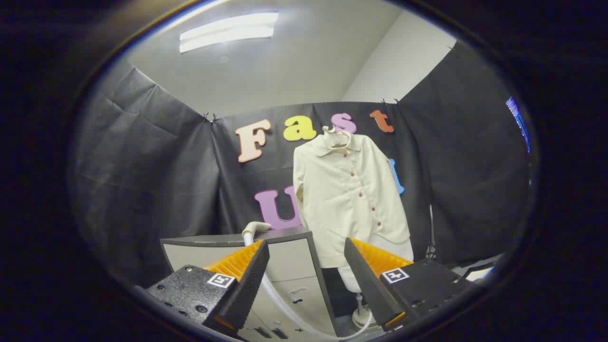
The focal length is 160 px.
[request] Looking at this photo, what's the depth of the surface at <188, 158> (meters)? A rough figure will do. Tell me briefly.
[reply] The surface at <188, 158> appears at a camera distance of 0.72 meters.
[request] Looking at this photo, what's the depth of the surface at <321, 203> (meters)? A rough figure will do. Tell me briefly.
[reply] The surface at <321, 203> appears at a camera distance of 0.57 meters.
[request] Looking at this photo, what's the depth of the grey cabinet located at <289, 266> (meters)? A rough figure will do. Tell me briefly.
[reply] The grey cabinet located at <289, 266> appears at a camera distance of 0.34 meters.
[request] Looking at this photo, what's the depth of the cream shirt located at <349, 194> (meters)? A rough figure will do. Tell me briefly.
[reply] The cream shirt located at <349, 194> appears at a camera distance of 0.58 meters.
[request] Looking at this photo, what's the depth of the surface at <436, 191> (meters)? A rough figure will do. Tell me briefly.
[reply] The surface at <436, 191> appears at a camera distance of 0.93 meters.
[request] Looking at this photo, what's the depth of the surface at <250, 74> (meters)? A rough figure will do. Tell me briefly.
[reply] The surface at <250, 74> appears at a camera distance of 1.68 meters.
